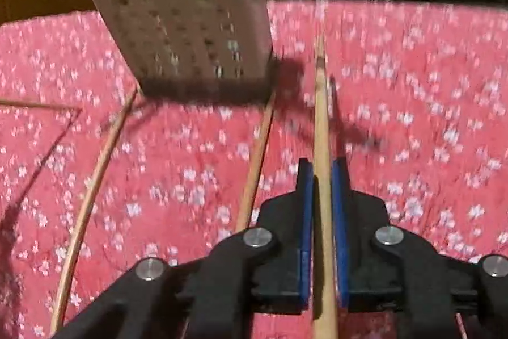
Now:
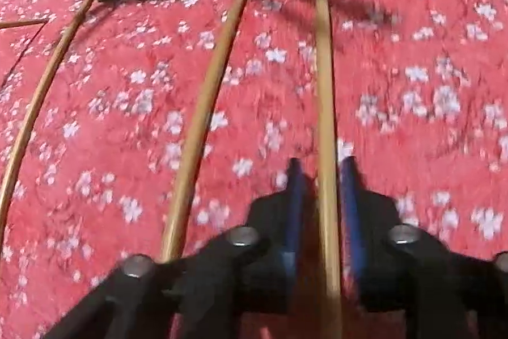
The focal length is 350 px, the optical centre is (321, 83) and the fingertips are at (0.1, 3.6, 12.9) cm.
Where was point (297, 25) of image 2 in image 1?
[311, 145]
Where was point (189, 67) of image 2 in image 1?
[231, 172]
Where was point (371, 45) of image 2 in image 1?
[364, 165]
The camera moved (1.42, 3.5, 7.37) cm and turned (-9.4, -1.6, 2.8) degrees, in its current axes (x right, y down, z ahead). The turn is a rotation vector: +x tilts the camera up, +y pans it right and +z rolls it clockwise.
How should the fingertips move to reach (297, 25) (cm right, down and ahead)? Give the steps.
Match in image 1: (311, 145)
Lens distortion: small
With the camera's turn undone = (311, 145) rotated by (9.4, 1.6, -2.8) degrees = (322, 87)
Shift in y = 87 - 25 = 62 px
Pixels from centre = 87 - 83 = 4 px
Depth = (focal length * move down - pixels from centre * move ahead) / shift = (350 * 3.5 - 4 * 7.37) / 62 = (1225 - 29.48) / 62 = 1195.52 / 62 = 19.3 cm
Right of the camera = (x - centre x) * depth / focal length = (297 - 321) * 19.3 / 350 = -1.3 cm
Down from the camera = (y - centre y) * depth / focal length = (25 - 83) * 19.3 / 350 = -3.2 cm
From the fingertips = (right, down, depth) - fingertips = (-1.3, -3.2, 19.3) - (0.1, 3.6, 12.9) = (-1.4, -6.8, 6.4) cm
Between the fingers? no
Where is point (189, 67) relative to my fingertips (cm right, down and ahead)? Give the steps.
Match in image 1: (231, 172)
Lens distortion: small
With the camera's turn undone = (231, 172) rotated by (9.4, 1.6, -2.8) degrees = (247, 116)
Shift in x = 247 - 189 = 58 px
Pixels from centre = 247 - 321 = -74 px
Depth = (focal length * move right - pixels from centre * move ahead) / shift = (350 * 1.42 - (-74) * 7.37) / 58 = (497 - (-545.38)) / 58 = 1042.38 / 58 = 18.0 cm
Right of the camera ≈ -7.2 cm
Down from the camera ≈ -0.9 cm
From the fingertips = (right, down, depth) - fingertips = (-7.2, -0.9, 18.0) - (0.1, 3.6, 12.9) = (-7.3, -4.5, 5.1) cm
Between the fingers? no
